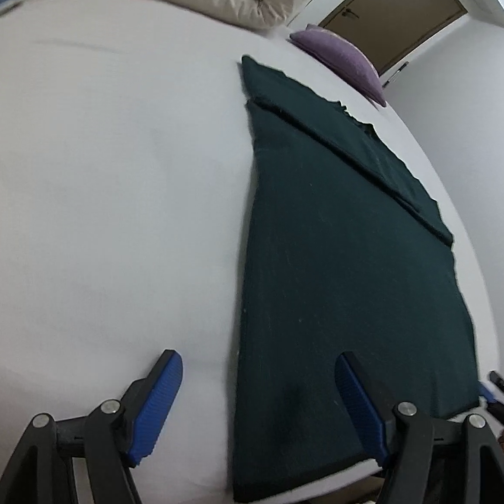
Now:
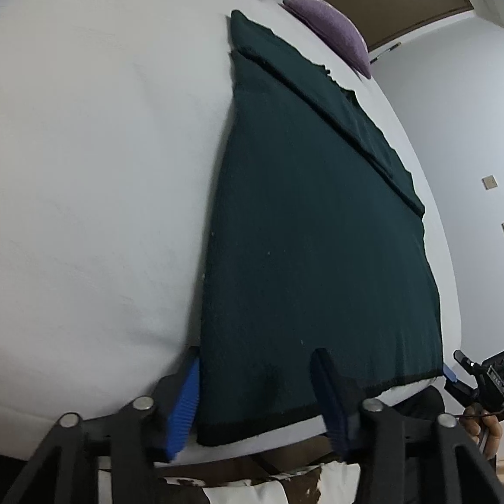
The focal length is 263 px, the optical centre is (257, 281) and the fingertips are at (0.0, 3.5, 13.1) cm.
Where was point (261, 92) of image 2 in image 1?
[282, 146]
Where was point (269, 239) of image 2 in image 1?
[299, 302]
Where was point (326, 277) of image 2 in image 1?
[358, 329]
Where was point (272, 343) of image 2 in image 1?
[305, 404]
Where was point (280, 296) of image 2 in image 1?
[312, 357]
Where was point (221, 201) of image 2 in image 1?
[251, 272]
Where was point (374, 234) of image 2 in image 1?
[404, 275]
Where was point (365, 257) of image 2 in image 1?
[397, 301]
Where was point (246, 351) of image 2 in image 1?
[279, 415]
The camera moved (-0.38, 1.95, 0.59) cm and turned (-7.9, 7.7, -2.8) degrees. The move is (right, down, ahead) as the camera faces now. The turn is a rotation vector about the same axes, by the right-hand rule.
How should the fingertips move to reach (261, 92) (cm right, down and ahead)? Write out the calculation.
Match in image 1: (282, 146)
Lens distortion: too large to triangulate
Depth by eye ≈ 20.2 cm
Right of the camera ≈ 0.4 cm
Down from the camera ≈ -18.0 cm
From the fingertips = (right, down, depth) - fingertips = (0.4, -18.0, 20.2) - (0.0, 3.5, 13.1) = (0.4, -21.5, 7.1) cm
Would the fingertips close on that exact spot? no
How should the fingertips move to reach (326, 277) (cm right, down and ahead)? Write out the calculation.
Match in image 1: (358, 329)
Lens distortion: too large to triangulate
Depth by eye ≈ 18.5 cm
Right of the camera = (x - centre x) * depth / focal length = (326 - 257) * 18.5 / 263 = 4.9 cm
Down from the camera = (y - centre y) * depth / focal length = (277 - 281) * 18.5 / 263 = -0.3 cm
From the fingertips = (right, down, depth) - fingertips = (4.9, -0.3, 18.5) - (0.0, 3.5, 13.1) = (4.9, -3.8, 5.4) cm
Would the fingertips close on that exact spot? no
